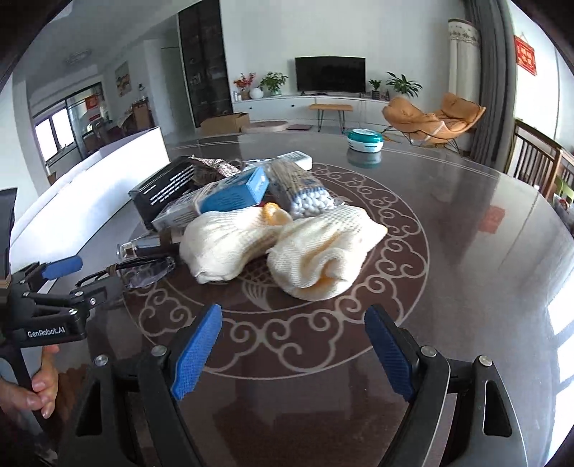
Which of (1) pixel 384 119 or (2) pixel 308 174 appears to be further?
(1) pixel 384 119

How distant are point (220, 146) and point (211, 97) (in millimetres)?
3126

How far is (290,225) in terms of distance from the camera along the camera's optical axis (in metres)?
0.171

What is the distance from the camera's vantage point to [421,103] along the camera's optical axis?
1.822m

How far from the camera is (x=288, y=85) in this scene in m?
2.268

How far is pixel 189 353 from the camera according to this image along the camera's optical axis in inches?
2.80

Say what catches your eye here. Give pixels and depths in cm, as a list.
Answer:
- cream gloves (280,247): 15.5 cm
- table (466,251): 17.8 cm

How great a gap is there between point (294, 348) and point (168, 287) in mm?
124

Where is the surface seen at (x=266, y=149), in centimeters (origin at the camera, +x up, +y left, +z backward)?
(19.6, 4.9, -41.4)

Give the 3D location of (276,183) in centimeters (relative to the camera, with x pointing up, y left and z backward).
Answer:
(7.4, 1.6, -24.9)

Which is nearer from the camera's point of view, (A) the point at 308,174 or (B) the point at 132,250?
(B) the point at 132,250

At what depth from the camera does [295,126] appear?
2360 mm

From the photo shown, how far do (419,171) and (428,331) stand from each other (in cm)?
28.7

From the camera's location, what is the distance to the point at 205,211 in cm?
19.5

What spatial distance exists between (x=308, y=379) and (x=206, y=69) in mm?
3715

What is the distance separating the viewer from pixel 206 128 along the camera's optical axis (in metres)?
2.419

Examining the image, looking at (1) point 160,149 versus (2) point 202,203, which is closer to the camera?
(2) point 202,203

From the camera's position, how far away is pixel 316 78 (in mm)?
2118
